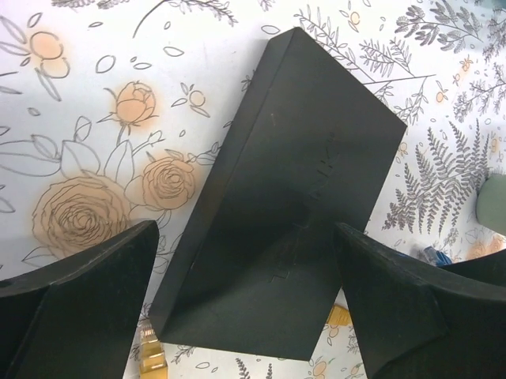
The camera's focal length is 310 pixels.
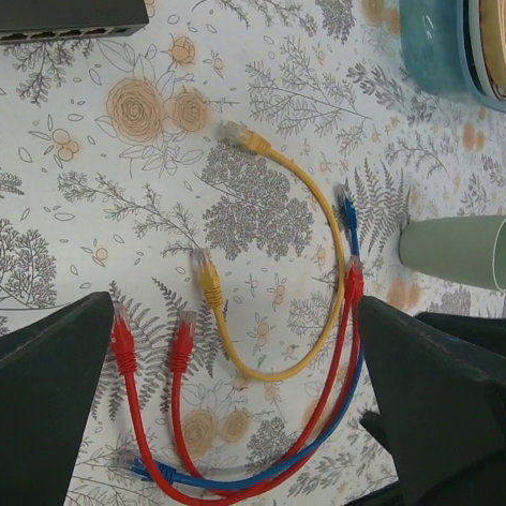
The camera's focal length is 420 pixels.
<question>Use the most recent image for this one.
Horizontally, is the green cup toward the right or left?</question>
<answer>Right</answer>
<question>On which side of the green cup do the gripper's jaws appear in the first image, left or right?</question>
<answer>Left</answer>
